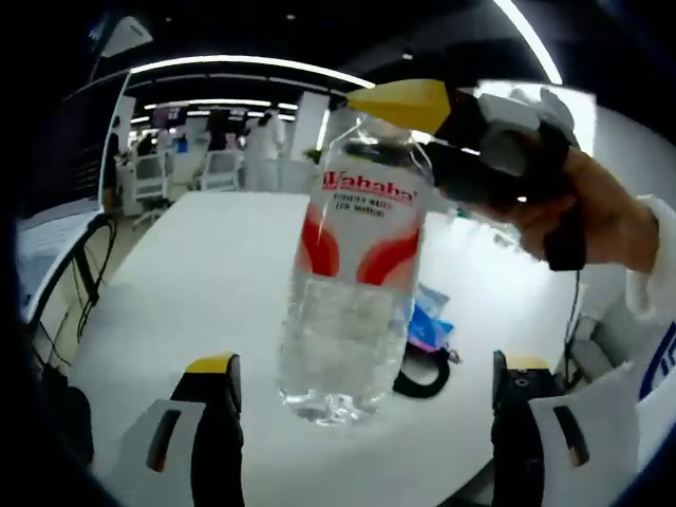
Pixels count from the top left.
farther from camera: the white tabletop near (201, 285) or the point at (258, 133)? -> the point at (258, 133)
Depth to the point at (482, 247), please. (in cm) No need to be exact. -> ~100cm
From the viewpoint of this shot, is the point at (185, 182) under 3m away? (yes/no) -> no
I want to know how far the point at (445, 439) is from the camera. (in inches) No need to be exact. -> ~7in
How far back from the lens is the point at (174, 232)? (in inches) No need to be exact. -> ~18in
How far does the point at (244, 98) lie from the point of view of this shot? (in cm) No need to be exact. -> ~386cm
